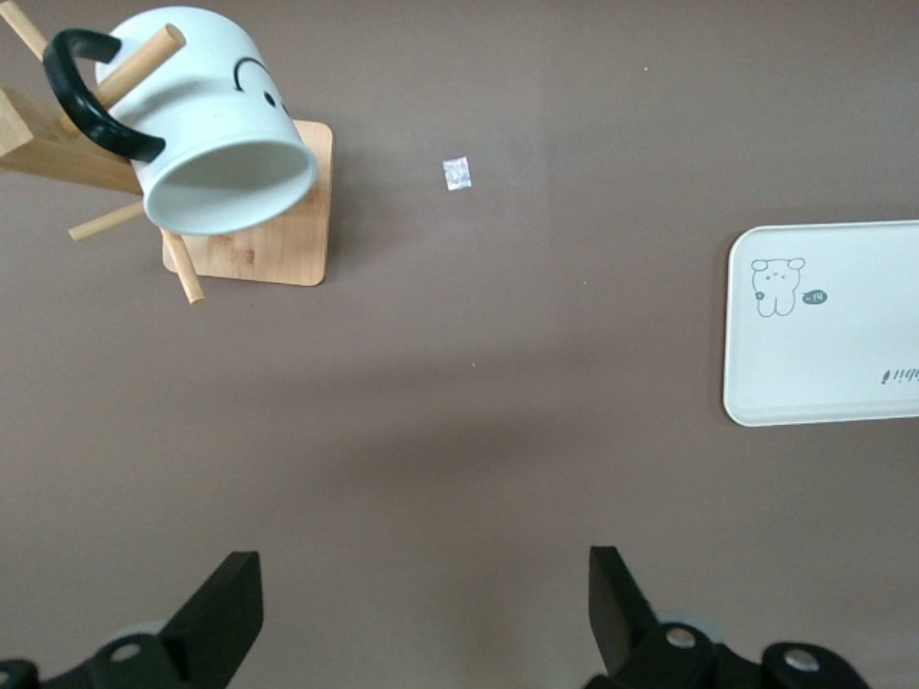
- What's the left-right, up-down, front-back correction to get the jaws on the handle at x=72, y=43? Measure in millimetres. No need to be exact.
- left 150 millimeters, then up 182 millimeters, then forward 78 millimeters
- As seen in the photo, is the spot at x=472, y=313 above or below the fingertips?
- above
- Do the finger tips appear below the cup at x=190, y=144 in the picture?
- yes
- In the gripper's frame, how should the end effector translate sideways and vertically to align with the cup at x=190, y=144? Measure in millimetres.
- left 116 millimeters, then up 149 millimeters
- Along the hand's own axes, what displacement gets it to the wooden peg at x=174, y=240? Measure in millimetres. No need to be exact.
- left 165 millimeters, then up 113 millimeters, then forward 180 millimeters
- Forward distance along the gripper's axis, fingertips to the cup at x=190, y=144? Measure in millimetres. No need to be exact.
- about 103 millimeters
